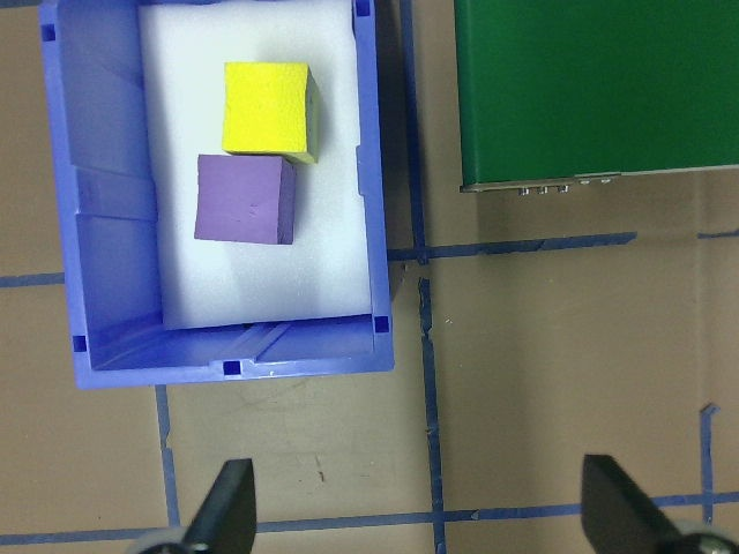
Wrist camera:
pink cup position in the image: no pink cup in view
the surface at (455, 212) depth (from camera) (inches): 18
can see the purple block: 1
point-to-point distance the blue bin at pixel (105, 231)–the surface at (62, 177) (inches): 2
